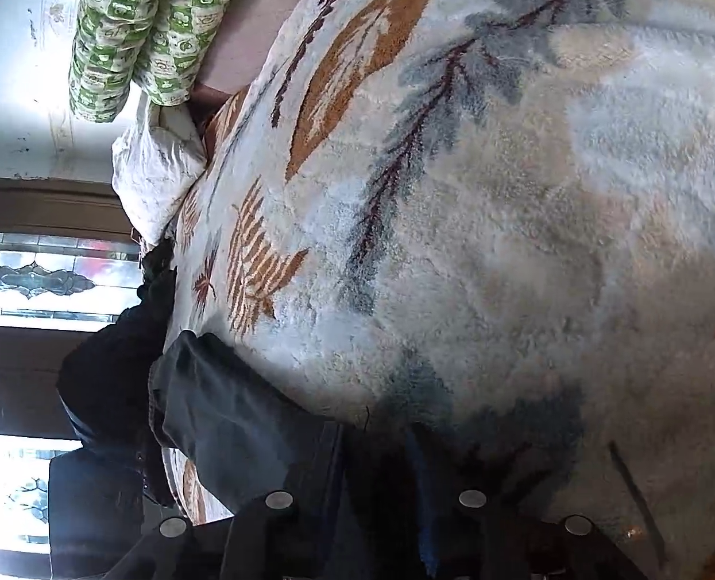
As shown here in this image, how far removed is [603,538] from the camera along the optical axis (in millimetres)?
49

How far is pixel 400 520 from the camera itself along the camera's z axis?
106 mm

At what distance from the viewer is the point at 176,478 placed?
17.91 inches

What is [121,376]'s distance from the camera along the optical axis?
0.565 meters

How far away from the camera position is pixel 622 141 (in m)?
0.068

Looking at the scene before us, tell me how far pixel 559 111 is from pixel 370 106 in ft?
0.362

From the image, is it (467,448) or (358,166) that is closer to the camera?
(467,448)

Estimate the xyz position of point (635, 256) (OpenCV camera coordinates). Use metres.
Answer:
(0.064, -0.011, 0.064)

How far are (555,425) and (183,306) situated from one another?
543mm

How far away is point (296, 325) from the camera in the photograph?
0.195 meters

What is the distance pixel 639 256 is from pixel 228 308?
1.024 ft

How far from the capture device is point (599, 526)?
0.185 feet

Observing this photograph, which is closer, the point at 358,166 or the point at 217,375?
the point at 358,166

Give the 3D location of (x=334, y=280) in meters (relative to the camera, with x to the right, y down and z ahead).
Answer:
(-0.011, -0.005, 0.172)

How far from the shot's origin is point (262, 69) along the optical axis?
1.368ft

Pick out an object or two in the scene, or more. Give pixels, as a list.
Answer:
- window [18,280]

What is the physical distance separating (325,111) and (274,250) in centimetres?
10.2

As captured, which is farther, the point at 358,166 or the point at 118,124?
the point at 118,124
